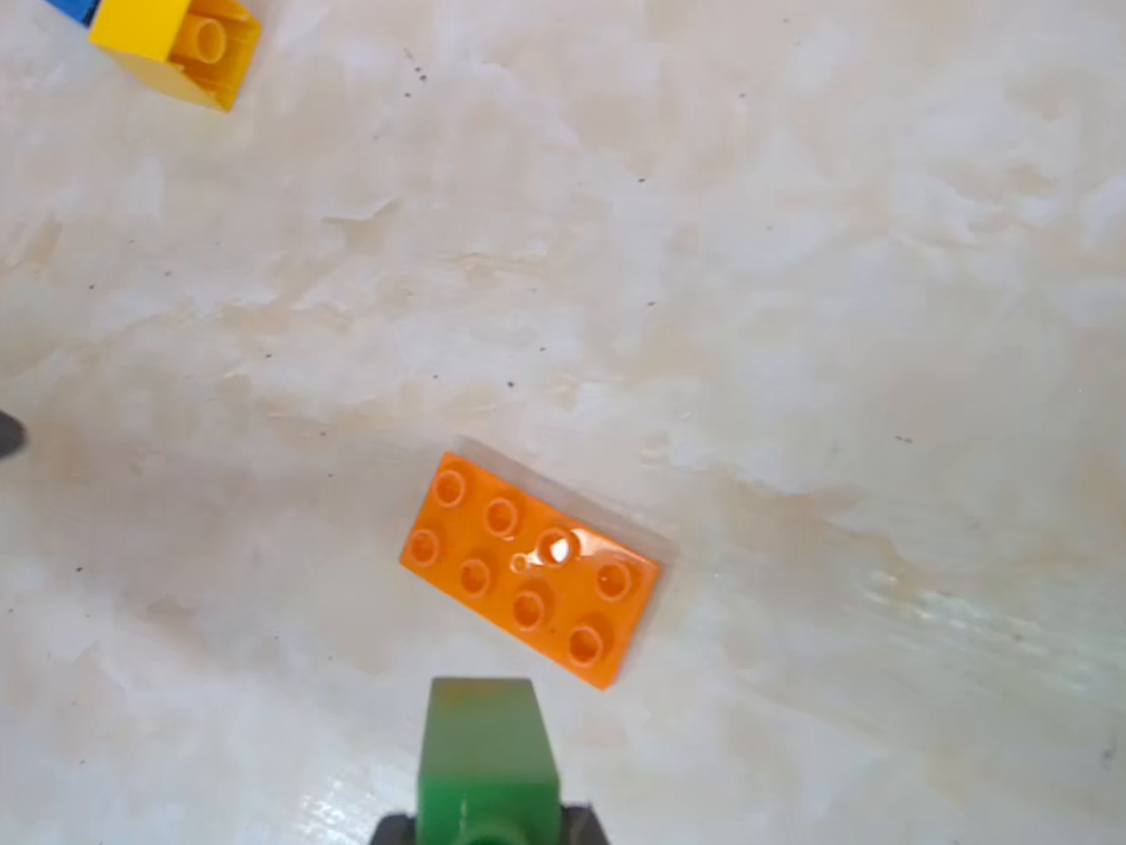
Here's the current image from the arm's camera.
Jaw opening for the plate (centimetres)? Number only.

3.2

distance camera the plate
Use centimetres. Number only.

20.5

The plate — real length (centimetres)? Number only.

6.3

